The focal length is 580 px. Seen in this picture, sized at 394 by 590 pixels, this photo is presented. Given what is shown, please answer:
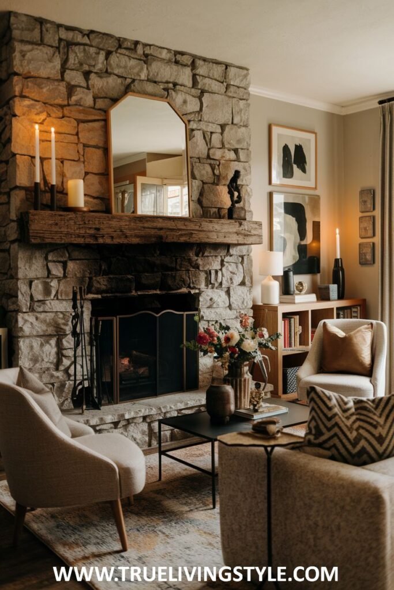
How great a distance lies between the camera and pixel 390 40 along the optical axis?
4.31m

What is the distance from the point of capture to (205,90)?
4.63m

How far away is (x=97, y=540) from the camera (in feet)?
8.87

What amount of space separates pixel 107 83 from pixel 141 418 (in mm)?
2366

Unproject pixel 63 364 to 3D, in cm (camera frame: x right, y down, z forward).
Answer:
(-90, 47, 393)

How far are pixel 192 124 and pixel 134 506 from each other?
2.90 metres

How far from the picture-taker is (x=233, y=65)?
480 cm

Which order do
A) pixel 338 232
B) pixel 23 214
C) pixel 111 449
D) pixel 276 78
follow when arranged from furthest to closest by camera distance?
pixel 338 232 > pixel 276 78 > pixel 23 214 > pixel 111 449

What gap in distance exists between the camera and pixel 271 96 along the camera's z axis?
217 inches

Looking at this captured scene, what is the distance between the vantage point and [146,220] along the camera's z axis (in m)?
4.14

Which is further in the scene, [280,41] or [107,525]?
[280,41]

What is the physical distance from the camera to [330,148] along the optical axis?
6.05 meters

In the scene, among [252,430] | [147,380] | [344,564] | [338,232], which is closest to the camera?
[344,564]

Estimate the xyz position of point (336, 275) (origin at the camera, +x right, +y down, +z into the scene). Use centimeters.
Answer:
(140, -19, 584)

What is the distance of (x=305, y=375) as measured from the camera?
4434 mm

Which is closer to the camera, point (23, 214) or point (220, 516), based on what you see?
point (220, 516)

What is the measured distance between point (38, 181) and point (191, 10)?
147 cm

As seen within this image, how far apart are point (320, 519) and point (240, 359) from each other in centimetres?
149

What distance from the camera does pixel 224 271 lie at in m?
4.77

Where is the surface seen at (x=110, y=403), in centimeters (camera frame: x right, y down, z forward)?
(-62, 77, 414)

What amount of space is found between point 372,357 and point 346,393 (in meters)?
0.48

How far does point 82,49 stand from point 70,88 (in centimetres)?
29

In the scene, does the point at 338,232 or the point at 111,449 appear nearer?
the point at 111,449
